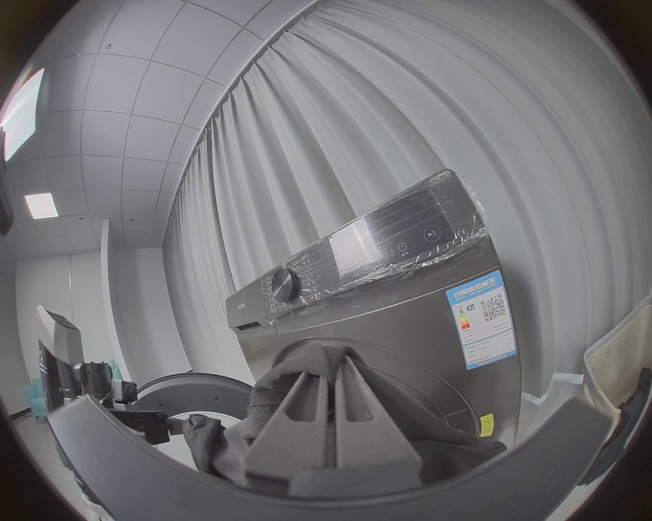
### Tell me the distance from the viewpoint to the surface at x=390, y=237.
Around 206 millimeters.

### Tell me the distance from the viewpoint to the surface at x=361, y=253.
Around 228 millimeters.

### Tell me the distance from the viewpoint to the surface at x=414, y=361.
Around 201 millimeters.

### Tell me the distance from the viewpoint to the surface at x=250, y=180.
Around 1032 millimeters.

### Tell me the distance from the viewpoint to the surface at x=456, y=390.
Around 169 millimeters.

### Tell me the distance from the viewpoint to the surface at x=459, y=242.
Around 158 millimeters.

